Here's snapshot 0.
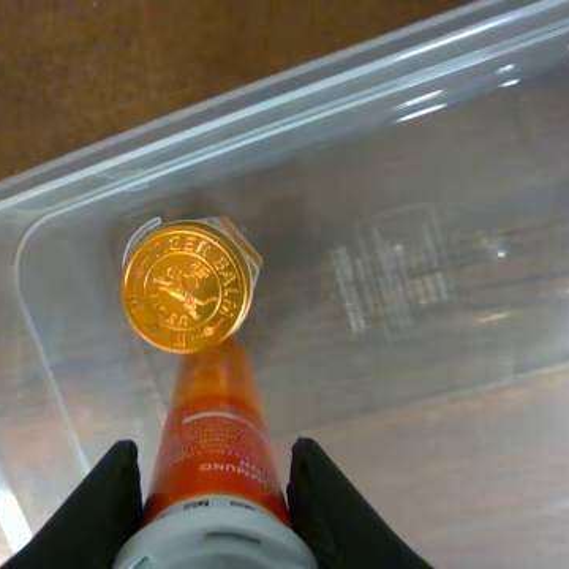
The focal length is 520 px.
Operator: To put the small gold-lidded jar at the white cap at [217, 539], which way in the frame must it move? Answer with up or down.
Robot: down
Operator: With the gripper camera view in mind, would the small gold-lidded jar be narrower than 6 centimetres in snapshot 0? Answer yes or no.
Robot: yes
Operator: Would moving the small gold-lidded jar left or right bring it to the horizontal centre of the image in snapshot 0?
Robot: right
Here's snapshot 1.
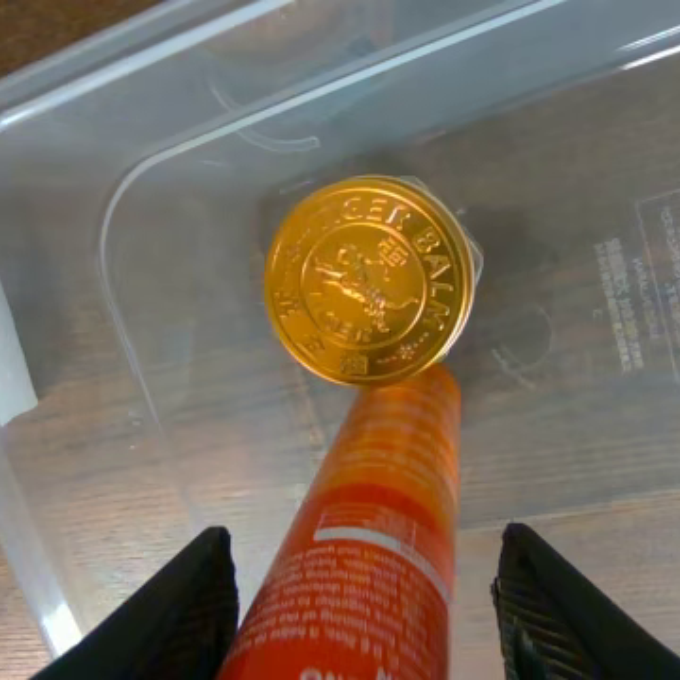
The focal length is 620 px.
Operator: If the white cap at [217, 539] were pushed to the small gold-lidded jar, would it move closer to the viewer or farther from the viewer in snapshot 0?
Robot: farther
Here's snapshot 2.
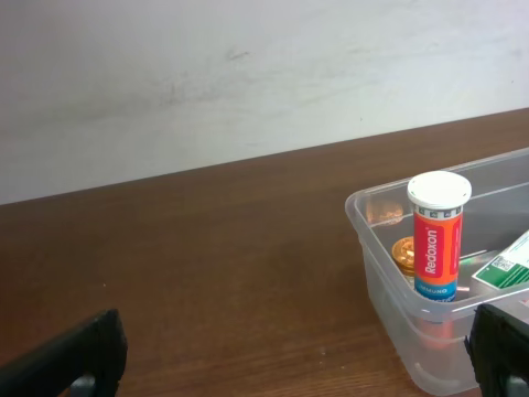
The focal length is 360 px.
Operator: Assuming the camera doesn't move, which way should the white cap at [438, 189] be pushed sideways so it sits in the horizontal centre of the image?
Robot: left
